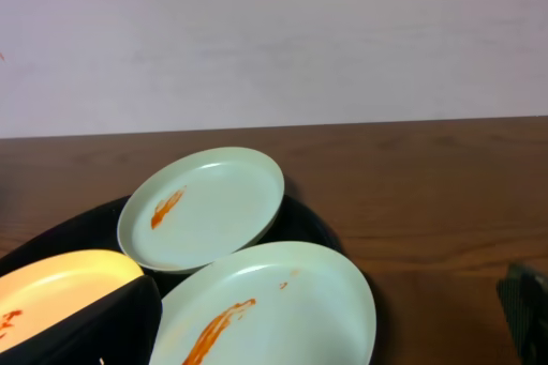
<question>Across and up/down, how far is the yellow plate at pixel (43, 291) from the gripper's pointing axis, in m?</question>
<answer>left by 0.261, down by 0.166</answer>
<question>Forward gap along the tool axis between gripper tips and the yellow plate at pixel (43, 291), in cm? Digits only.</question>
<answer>17.3</answer>
